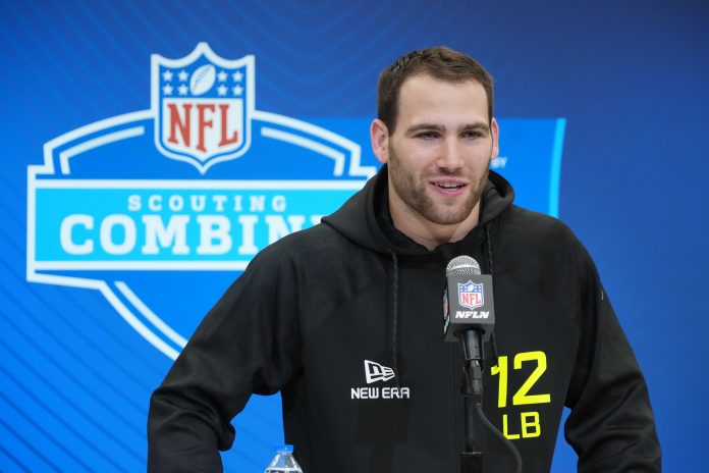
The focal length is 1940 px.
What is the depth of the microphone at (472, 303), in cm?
244.5
